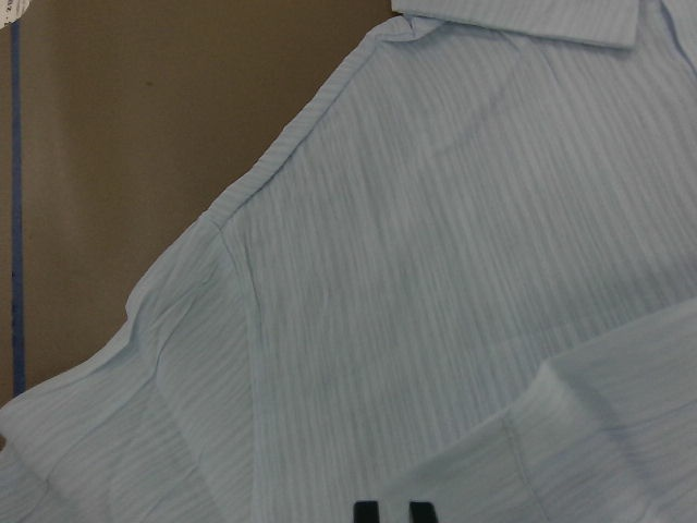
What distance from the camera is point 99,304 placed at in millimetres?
309

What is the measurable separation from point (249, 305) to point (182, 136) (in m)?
0.121

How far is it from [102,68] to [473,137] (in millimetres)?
267

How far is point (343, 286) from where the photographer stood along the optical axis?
254 millimetres

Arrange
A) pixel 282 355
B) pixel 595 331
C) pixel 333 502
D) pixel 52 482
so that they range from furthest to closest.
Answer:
pixel 52 482 → pixel 282 355 → pixel 333 502 → pixel 595 331

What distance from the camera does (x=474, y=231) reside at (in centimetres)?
23.7

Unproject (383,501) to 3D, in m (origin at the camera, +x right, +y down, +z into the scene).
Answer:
(0.015, 0.107, 0.223)

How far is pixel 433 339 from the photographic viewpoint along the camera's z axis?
0.232 meters

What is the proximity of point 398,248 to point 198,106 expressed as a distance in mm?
163

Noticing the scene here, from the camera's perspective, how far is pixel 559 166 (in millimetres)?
230

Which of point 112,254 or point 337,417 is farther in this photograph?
point 112,254

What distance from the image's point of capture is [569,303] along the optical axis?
0.216 metres

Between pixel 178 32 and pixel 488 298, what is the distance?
10.51 inches

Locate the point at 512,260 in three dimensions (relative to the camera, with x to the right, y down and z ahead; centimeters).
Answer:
(7.4, 0.0, 22.8)

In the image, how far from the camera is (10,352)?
32.7 cm

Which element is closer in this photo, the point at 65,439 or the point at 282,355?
the point at 282,355

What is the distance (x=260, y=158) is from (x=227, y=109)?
45 millimetres

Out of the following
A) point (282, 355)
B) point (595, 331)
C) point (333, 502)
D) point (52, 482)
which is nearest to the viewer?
point (595, 331)

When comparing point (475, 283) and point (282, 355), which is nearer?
point (475, 283)

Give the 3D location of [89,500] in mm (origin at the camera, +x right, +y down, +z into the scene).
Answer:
(-145, 134, 280)

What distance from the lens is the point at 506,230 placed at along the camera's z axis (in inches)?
9.13

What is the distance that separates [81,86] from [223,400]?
0.822ft

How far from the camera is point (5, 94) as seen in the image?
0.386m
